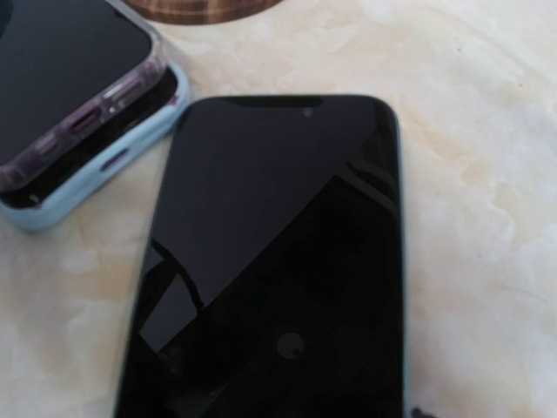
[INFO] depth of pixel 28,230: 5.1 inches
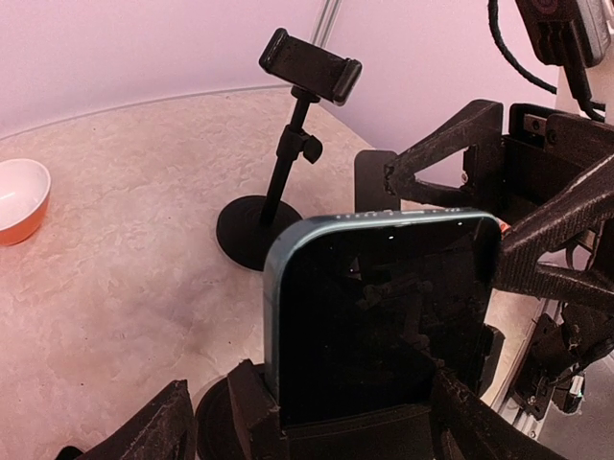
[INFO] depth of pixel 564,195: 3.2 inches
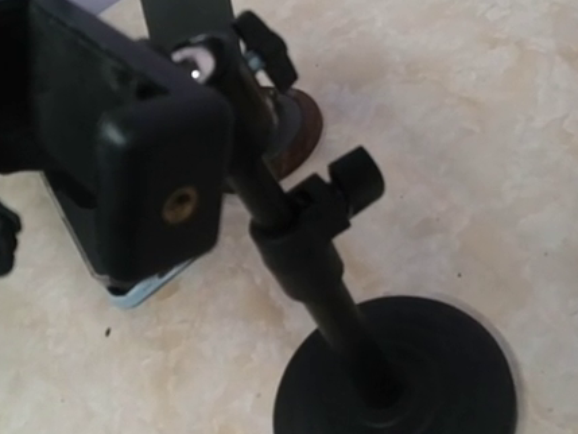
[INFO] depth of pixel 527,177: 14.4 inches
